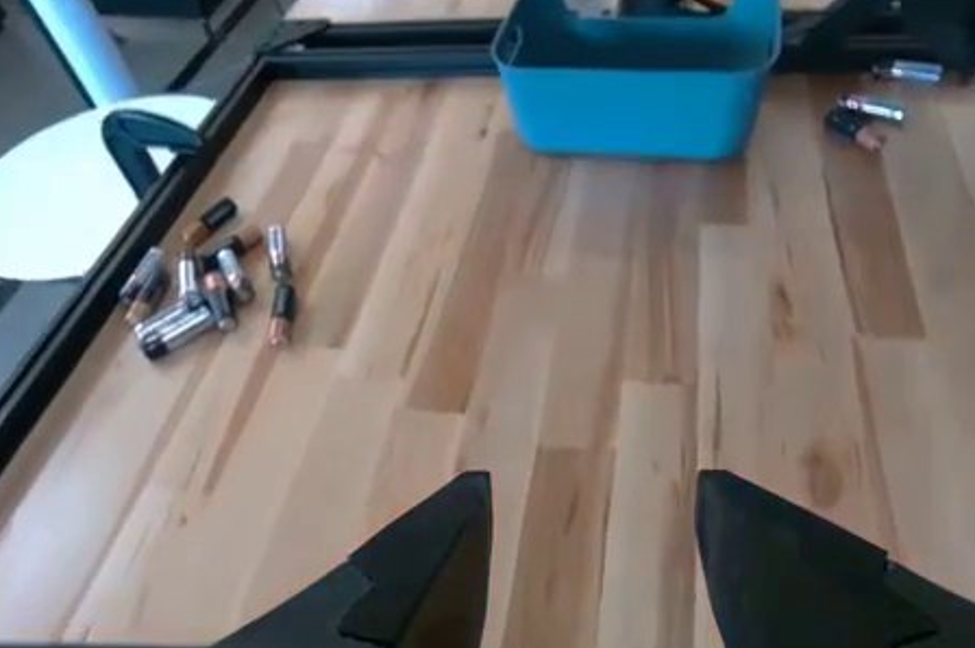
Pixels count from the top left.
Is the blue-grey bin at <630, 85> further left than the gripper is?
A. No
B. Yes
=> A
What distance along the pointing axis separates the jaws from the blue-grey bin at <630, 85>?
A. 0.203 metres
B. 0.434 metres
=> B
